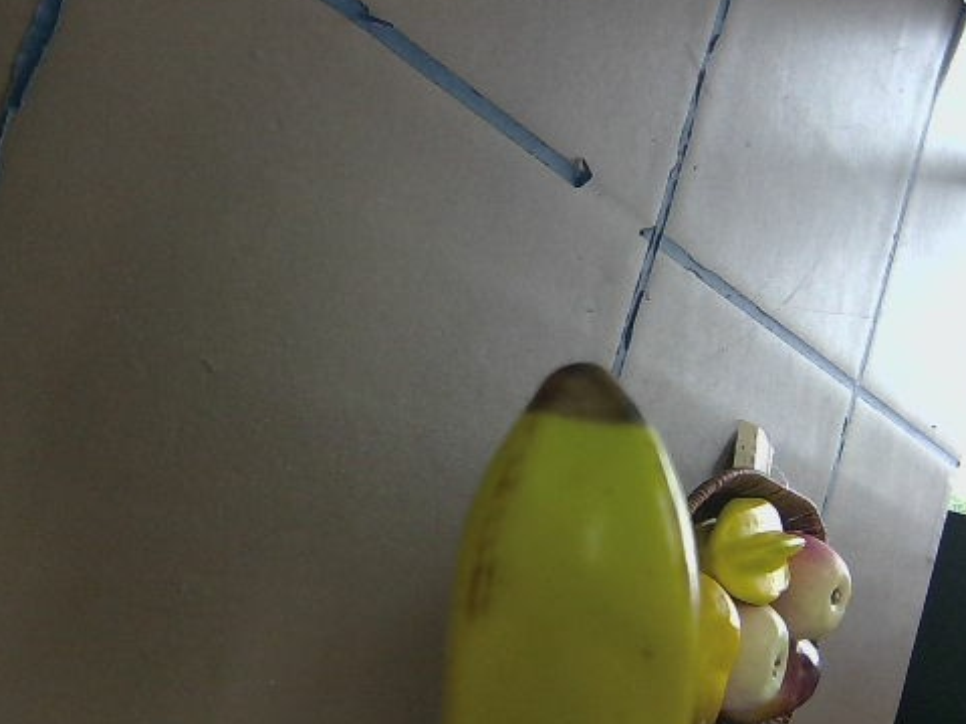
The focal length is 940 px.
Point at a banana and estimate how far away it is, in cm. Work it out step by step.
Pixel: (573, 616)
Opposite edges: (456, 581), (697, 602)
Span in pixels = sqrt((697 - 456)**2 + (602 - 581)**2) = 242 px
Actual span ~ 6.1 cm
Distance = focal length * actual span / span in pixels = 940 * 6.1 / 242 = 23.7 cm
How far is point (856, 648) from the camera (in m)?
0.986
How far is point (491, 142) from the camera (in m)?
0.476
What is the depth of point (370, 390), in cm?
44.2
